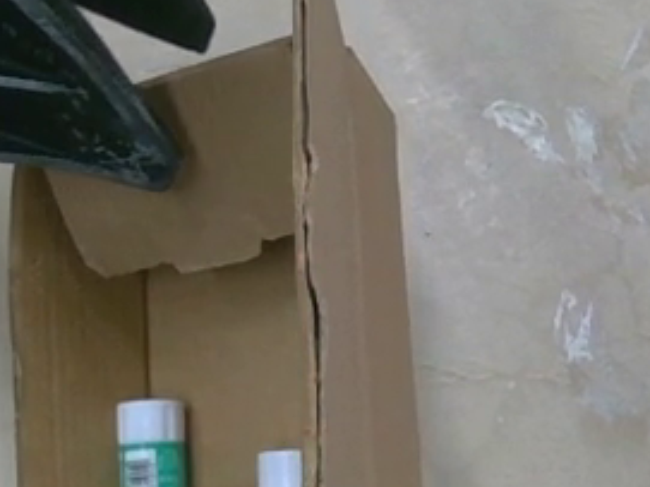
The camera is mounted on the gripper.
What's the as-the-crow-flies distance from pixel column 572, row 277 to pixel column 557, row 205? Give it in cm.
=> Roughly 2.7 cm
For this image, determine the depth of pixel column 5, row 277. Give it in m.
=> Roughly 0.358 m
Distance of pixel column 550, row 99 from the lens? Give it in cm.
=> Roughly 37.6 cm
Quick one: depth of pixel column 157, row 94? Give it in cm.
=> Roughly 27.8 cm
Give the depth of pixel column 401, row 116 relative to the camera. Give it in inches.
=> Roughly 14.8 in
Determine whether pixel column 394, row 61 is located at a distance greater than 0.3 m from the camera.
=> Yes
